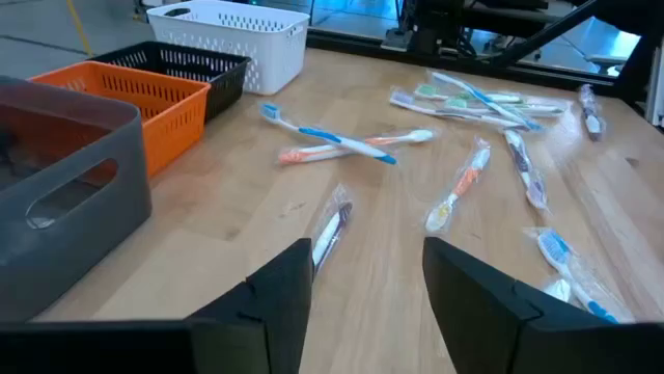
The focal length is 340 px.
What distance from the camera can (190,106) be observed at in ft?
1.025

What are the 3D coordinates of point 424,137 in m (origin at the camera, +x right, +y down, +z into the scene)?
(0.105, -0.061, 0.391)

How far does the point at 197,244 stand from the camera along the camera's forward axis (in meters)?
0.243

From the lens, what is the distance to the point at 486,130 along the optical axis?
43.6 centimetres

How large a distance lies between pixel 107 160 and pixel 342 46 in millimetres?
556

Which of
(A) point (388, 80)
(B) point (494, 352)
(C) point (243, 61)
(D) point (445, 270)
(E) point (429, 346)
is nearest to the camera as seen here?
(B) point (494, 352)

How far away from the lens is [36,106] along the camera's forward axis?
24.8 cm

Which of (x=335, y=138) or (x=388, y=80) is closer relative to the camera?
(x=335, y=138)

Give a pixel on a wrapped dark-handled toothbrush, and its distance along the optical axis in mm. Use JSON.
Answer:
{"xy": [330, 229], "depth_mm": 265}

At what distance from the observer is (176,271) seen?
22.3cm

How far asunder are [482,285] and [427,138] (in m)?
0.348

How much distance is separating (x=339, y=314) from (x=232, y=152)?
20.9 centimetres

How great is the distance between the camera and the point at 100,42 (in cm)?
324.7

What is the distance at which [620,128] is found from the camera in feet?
1.579

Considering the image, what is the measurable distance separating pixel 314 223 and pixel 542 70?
60.2cm

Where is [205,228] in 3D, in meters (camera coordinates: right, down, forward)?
(-0.099, 0.029, 0.257)

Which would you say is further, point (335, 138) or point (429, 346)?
point (335, 138)

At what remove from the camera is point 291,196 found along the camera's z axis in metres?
0.295
